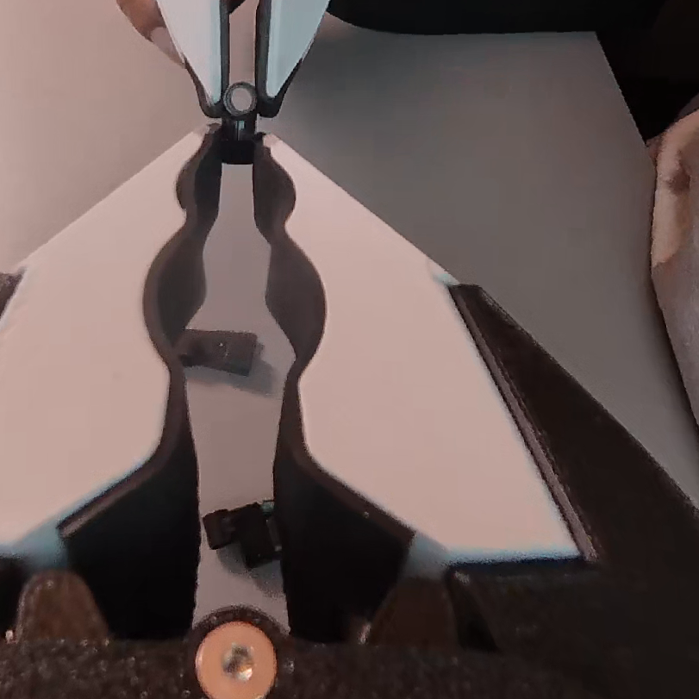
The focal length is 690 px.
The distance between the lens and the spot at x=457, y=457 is 3.1 inches.
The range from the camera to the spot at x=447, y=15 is 12.0 inches.
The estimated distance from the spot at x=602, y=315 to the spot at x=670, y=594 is 7.7 inches.
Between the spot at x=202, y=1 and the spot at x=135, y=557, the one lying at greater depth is the spot at x=202, y=1.
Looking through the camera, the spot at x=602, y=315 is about 10.1 inches away.
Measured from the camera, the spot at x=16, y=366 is 3.1 inches away.
